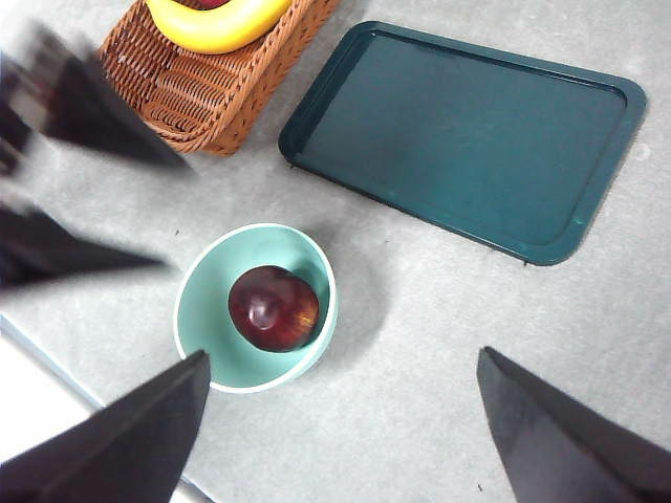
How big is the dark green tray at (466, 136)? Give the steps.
Physical size ≈ 27.1 cm
Edges: (324, 65), (610, 185)
Size in the image = √((610 − 324)² + (185 − 65)²) = 310 px
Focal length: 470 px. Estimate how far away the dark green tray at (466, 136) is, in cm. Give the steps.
Distance from the camera = focal length × physical size ÷ size in the image = 470 × 27.1 ÷ 310 = 41.1 cm
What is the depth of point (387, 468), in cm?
31.1
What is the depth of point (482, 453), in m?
0.299
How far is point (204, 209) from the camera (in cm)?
43.7
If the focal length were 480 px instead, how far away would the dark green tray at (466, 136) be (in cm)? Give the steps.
Distance from the camera = focal length × physical size ÷ size in the image = 480 × 27.1 ÷ 310 = 42.0 cm
